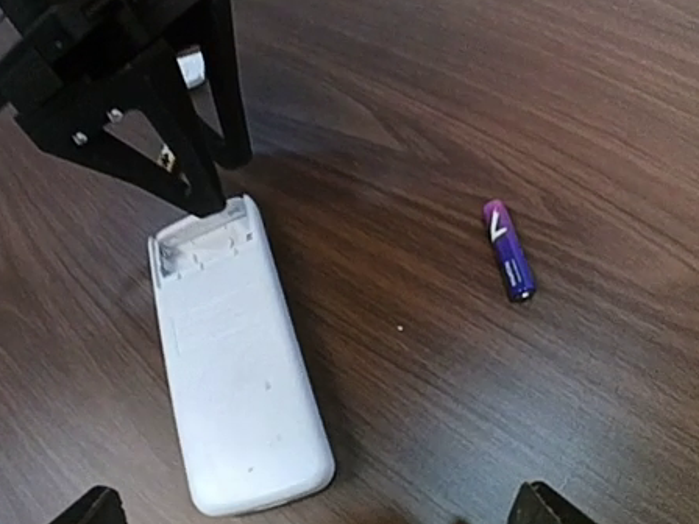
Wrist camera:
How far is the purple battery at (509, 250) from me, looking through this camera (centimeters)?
~20.6 centimeters

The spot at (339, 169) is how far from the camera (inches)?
~9.9 inches

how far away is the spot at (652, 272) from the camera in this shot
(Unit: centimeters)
~19.8 centimeters

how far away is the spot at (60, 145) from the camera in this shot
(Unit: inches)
~6.8 inches

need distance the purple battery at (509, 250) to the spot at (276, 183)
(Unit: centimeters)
~11.5 centimeters

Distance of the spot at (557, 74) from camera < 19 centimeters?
No

